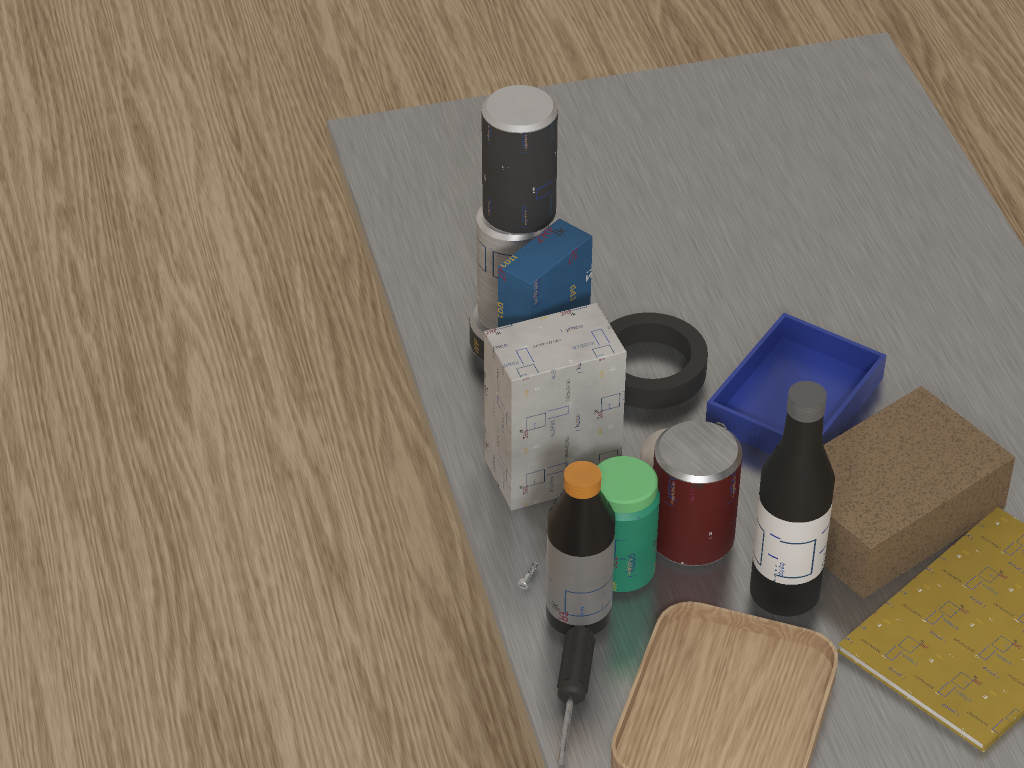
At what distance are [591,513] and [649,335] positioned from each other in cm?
38.2

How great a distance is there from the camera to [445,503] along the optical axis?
312.0 centimetres

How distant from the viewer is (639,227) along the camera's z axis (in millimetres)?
2452

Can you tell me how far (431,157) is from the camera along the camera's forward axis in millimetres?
2533

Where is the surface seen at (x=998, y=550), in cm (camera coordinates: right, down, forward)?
(41.8, 14.3, 212.5)

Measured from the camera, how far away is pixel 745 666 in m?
2.040

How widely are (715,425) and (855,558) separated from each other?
0.162m

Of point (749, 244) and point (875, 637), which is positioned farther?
point (749, 244)

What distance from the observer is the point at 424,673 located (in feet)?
9.579

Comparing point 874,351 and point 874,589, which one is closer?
point 874,589

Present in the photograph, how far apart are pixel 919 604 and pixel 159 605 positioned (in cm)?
119.9

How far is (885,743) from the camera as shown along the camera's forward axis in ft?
6.516

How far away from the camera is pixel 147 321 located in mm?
3368

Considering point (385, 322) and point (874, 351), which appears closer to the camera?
point (874, 351)

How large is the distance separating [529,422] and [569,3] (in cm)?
191.7

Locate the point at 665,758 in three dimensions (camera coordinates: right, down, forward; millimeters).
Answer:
(122, 299, 1971)

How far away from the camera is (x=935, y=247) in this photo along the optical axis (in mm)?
2431
